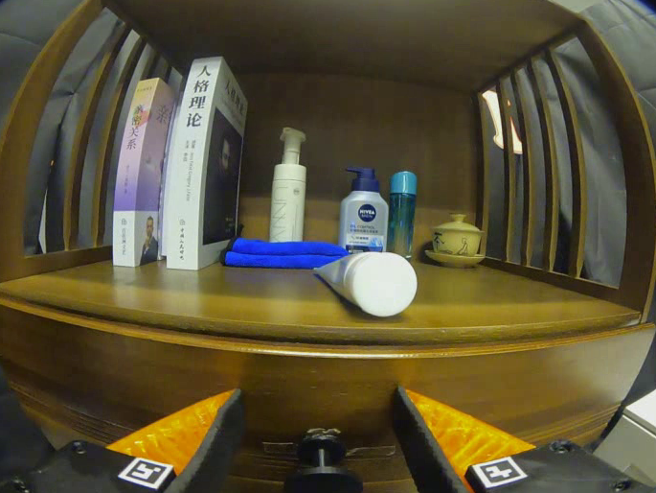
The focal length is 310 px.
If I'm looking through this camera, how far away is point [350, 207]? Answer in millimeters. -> Maybe 385 mm.
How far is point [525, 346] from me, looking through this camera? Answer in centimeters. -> Looks like 14 cm.
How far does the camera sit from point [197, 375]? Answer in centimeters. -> The depth is 13 cm.
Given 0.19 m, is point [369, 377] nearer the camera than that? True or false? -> True.
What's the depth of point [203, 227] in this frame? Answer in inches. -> About 12 in.
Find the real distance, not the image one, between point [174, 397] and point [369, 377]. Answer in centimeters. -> They're about 10 cm apart.
